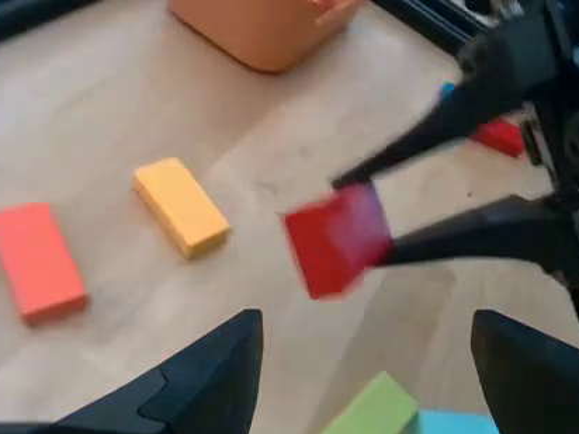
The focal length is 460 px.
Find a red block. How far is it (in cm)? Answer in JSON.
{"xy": [339, 233], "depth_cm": 15.4}
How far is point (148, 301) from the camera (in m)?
0.25
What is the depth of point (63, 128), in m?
0.28
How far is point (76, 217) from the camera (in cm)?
25.6
